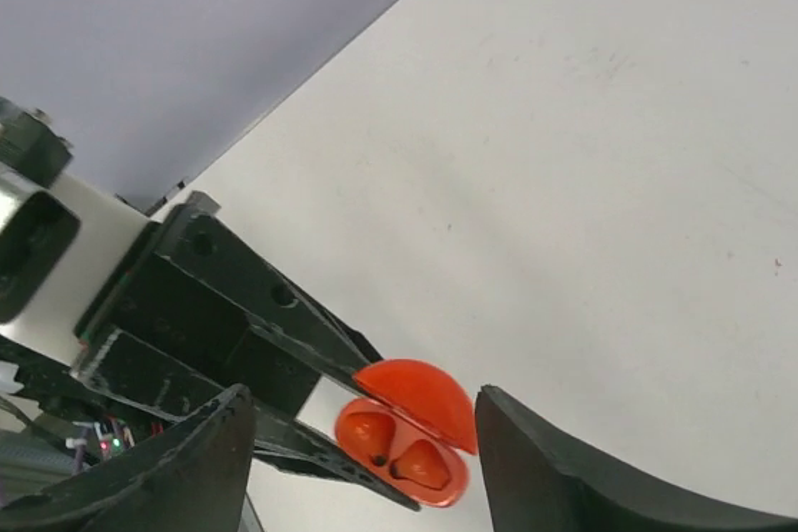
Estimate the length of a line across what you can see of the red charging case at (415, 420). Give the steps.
Actual size: about 4.2 cm
Edges: (386, 480), (441, 370)
Apparent size = sqrt((441 - 386)^2 + (480 - 370)^2) = 123 px
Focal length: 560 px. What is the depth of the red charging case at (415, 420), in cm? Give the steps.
Distance from the camera = focal length * actual size / apparent size = 560 * 4.2 / 123 = 19.1 cm
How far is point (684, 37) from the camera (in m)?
0.46
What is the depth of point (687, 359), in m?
0.36
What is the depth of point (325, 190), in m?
0.56
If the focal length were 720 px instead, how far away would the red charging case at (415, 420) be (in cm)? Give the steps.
Distance from the camera = focal length * actual size / apparent size = 720 * 4.2 / 123 = 24.6 cm
